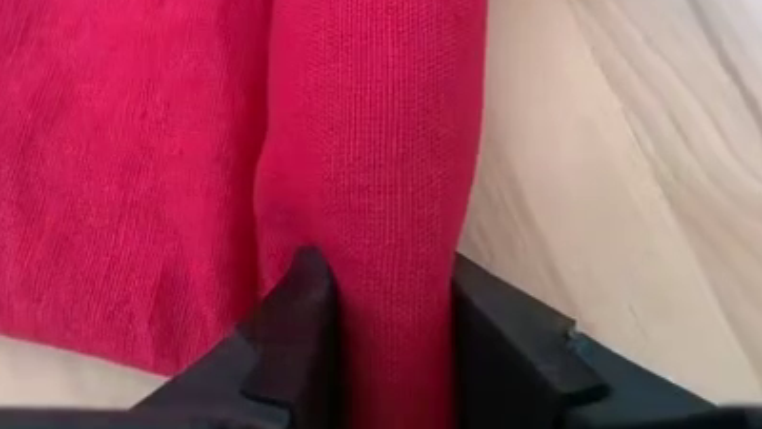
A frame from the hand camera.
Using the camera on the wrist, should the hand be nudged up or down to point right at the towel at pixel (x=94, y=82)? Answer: up
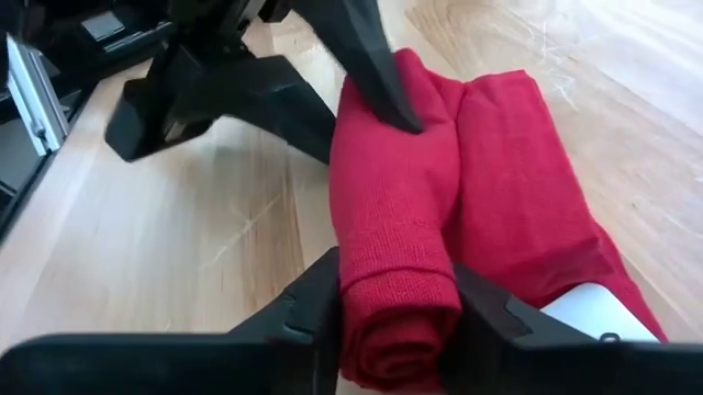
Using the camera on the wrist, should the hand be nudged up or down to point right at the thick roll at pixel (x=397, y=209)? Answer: up
